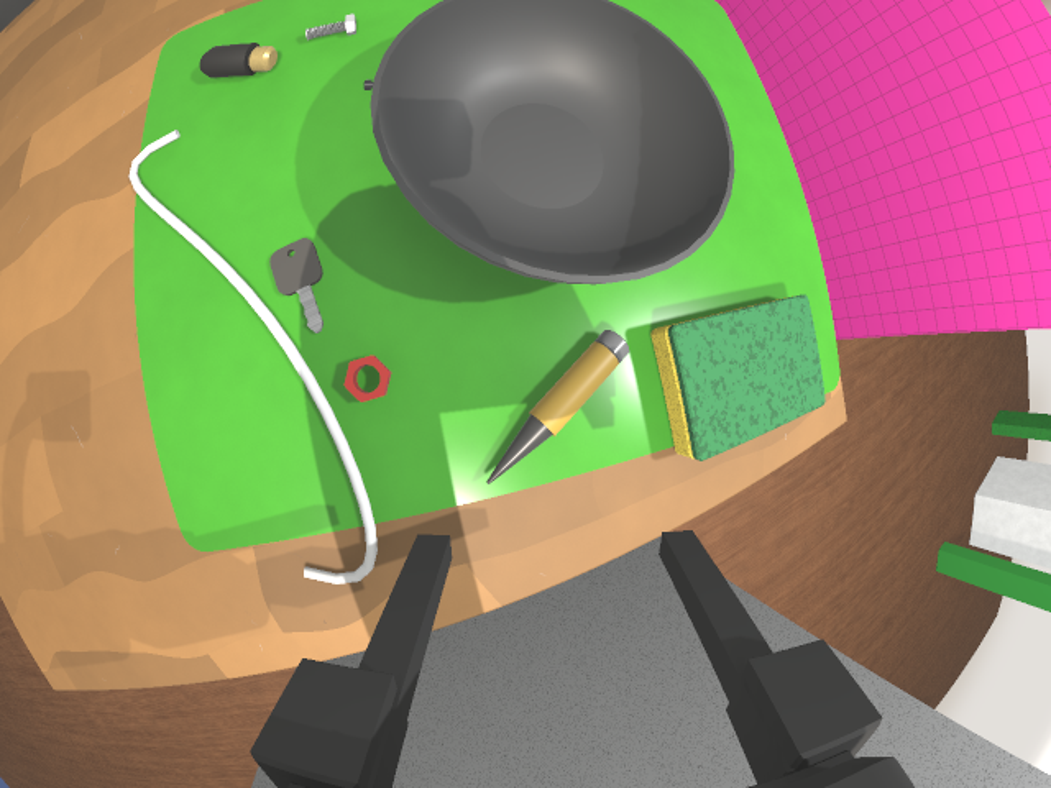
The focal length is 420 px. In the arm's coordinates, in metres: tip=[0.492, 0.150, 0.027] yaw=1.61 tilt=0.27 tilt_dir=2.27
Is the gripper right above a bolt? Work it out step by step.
Bolt: at (334, 28)
Spot straight below the gripper: (516, 492)
Gap right in the image ≈ -0.112 m
Gap up in the image ≈ 0.268 m
Image right, in the arm's axes = (cos(yaw), sin(yaw)) = (cos(1.61), sin(1.61)) = (-0.039, 0.999)
Image up, in the arm's axes = (-sin(yaw), cos(yaw)) = (-0.999, -0.039)
Move = gap right × image right + gap up × image up = -0.112 × (-0.039, 0.999) + 0.268 × (-0.999, -0.039) = (-0.263, -0.122) m
Goal = tip + move = (0.492, 0.150) + (-0.263, -0.122) = (0.229, 0.028) m
Distance to move = √((-0.263)² + (-0.122)²) = 0.290 m
Lined up (within 0.02 m)? 0.290 ≥ 0.02, so no
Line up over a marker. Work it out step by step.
Marker: at (565, 398)
Spot straight below the gripper: (516, 492)
Gap right in the image ≈ 0.020 m
Gap up in the image ≈ 0.048 m
Image right, in the arm's axes = (cos(yaw), sin(yaw)) = (cos(1.61), sin(1.61)) = (-0.039, 0.999)
Image up, in the arm's axes = (-sin(yaw), cos(yaw)) = (-0.999, -0.039)
Move = gap right × image right + gap up × image up = 0.020 × (-0.039, 0.999) + 0.048 × (-0.999, -0.039) = (-0.049, 0.018) m
Goal = tip + move = (0.492, 0.150) + (-0.049, 0.018) = (0.443, 0.168) m
Distance to move = √((-0.049)² + 0.018²) = 0.052 m
Lined up to begin with (within 0.02 m)? 0.052 ≥ 0.02, so no
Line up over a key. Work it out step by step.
Key: at (299, 276)
Spot straight below the gripper: (516, 492)
Gap right in the image ≈ -0.107 m
Gap up in the image ≈ 0.107 m
Image right, in the arm's axes = (cos(yaw), sin(yaw)) = (cos(1.61), sin(1.61)) = (-0.039, 0.999)
Image up, in the arm's axes = (-sin(yaw), cos(yaw)) = (-0.999, -0.039)
Move = gap right × image right + gap up × image up = -0.107 × (-0.039, 0.999) + 0.107 × (-0.999, -0.039) = (-0.103, -0.111) m
Goal = tip + move = (0.492, 0.150) + (-0.103, -0.111) = (0.389, 0.039) m
Distance to move = √((-0.103)² + (-0.111)²) = 0.151 m
Lined up to begin with (within 0.02 m)? 0.151 ≥ 0.02, so no
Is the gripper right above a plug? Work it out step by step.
Plug: at (237, 59)
Spot straight below the gripper: (516, 492)
Gap right in the image ≈ -0.165 m
Gap up in the image ≈ 0.242 m
Image right, in the arm's axes = (cos(yaw), sin(yaw)) = (cos(1.61), sin(1.61)) = (-0.039, 0.999)
Image up, in the arm's axes = (-sin(yaw), cos(yaw)) = (-0.999, -0.039)
Move = gap right × image right + gap up × image up = -0.165 × (-0.039, 0.999) + 0.242 × (-0.999, -0.039) = (-0.235, -0.174) m
Goal = tip + move = (0.492, 0.150) + (-0.235, -0.174) = (0.257, -0.024) m
Distance to move = √((-0.235)² + (-0.174)²) = 0.292 m
Lined up (within 0.02 m)? 0.292 ≥ 0.02, so no
